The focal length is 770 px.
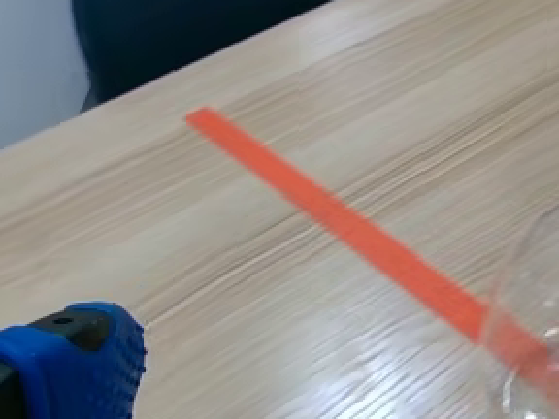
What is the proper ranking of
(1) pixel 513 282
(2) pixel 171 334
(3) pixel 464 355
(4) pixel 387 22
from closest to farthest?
(1) pixel 513 282
(3) pixel 464 355
(2) pixel 171 334
(4) pixel 387 22

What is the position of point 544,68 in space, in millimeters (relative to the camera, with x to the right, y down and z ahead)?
(169, -89, 495)

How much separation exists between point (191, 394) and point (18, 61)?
1.412 metres

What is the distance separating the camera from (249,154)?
0.471 m

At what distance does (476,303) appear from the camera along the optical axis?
0.346 m

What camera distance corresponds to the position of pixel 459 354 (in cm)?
32.4

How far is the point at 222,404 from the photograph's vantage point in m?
0.323

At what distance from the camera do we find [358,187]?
0.428 meters

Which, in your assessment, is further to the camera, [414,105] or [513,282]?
[414,105]

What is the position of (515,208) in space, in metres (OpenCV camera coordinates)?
(0.122, 0.000, 0.393)

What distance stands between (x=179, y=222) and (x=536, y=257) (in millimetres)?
231

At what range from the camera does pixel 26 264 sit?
42.1cm

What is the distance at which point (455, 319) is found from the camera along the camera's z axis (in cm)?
34.1

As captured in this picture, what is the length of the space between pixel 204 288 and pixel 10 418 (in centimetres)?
29.1

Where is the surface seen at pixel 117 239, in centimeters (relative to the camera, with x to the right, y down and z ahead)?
(-8.9, 1.7, 42.5)

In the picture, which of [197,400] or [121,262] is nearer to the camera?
[197,400]

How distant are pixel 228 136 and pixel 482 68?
6.74 inches

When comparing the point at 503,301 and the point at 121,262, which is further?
the point at 121,262

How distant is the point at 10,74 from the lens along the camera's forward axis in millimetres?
1575

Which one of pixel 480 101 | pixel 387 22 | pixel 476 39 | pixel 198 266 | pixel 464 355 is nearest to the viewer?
pixel 464 355

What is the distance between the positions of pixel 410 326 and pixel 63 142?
0.931 ft

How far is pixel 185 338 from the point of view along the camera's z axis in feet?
1.171

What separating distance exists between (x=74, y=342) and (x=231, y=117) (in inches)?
16.03
